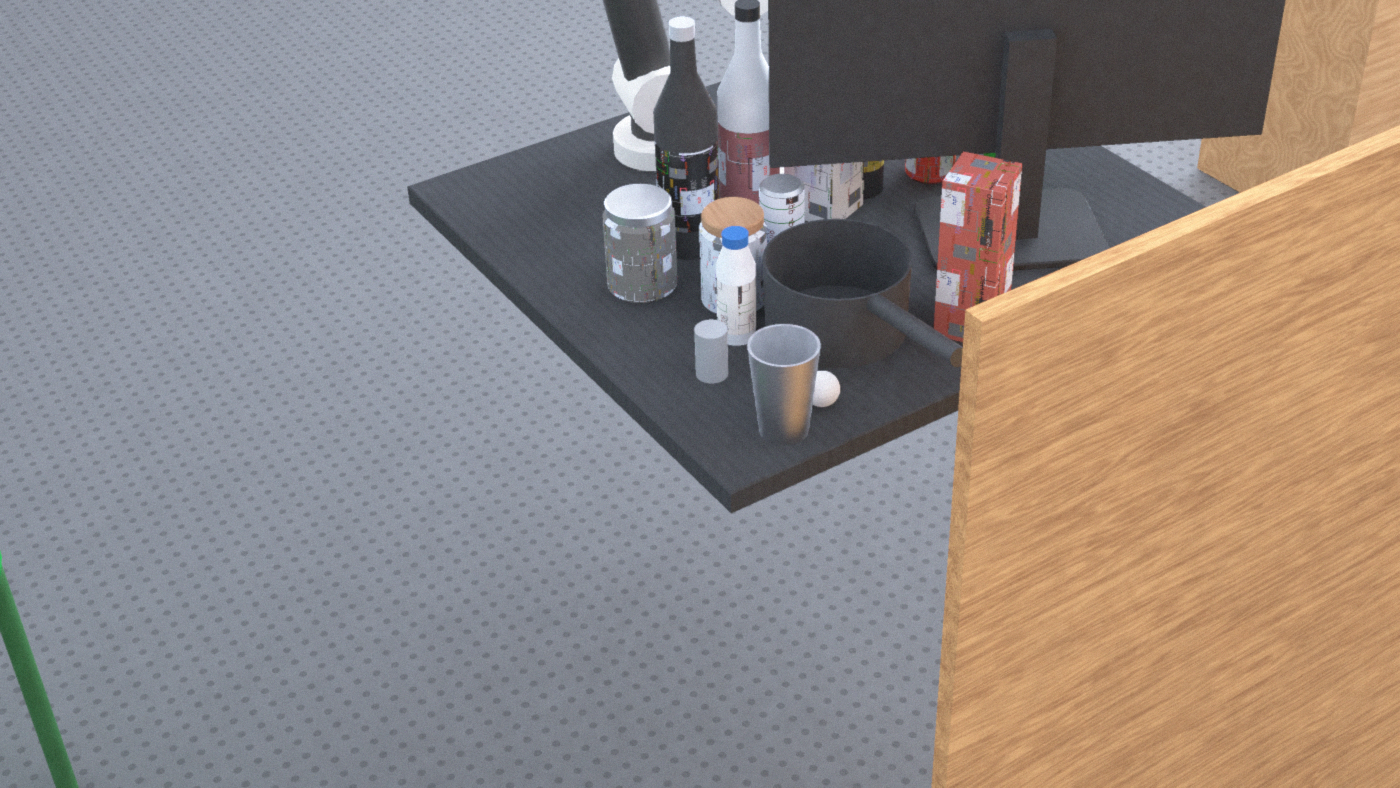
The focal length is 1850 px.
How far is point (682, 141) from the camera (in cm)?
218.5
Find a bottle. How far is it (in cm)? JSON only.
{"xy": [736, 286], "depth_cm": 208.9}
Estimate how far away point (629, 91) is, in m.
2.40
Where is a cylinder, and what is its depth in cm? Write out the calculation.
Location: (711, 351)
Endpoints: (711, 320), (711, 382)
Size in the image = 382 - 320 = 62 px
Physical size ≈ 7.0 cm
Distance = focal length * physical size / size in the image = 1850 * 7.0 / 62 = 208.9 cm
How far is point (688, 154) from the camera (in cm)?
219.5
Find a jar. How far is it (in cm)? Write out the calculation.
Location: (640, 243)
Endpoints: (637, 184), (642, 302)
Size in the image = sqrt((642 - 637)^2 + (302 - 184)^2) = 118 px
Physical size ≈ 13.9 cm
Distance = focal length * physical size / size in the image = 1850 * 13.9 / 118 = 217.9 cm
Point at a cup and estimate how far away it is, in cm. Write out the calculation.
Location: (783, 381)
Endpoints: (771, 442), (786, 324)
Size in the image = sqrt((786 - 771)^2 + (442 - 324)^2) = 119 px
Physical size ≈ 12.7 cm
Distance = focal length * physical size / size in the image = 1850 * 12.7 / 119 = 197.4 cm
